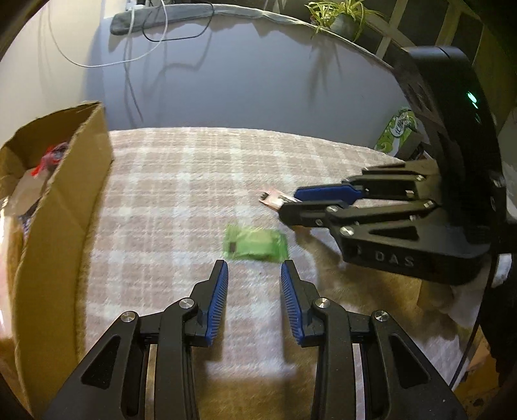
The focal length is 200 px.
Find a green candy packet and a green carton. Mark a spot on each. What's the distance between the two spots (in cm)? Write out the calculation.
Green candy packet: pixel (255, 246), depth ≈ 14.4 cm
Green carton: pixel (399, 134), depth ≈ 64.0 cm
Difference across the image ≈ 72.5 cm
Depth difference = 64.0 - 14.4 = 49.6 cm
Straight-line distance = √(difference across the image² + depth difference²) = √(72.5² + 49.6²) = 87.8 cm
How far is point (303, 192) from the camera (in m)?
0.166
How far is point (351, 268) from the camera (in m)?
0.149
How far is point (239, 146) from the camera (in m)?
0.209
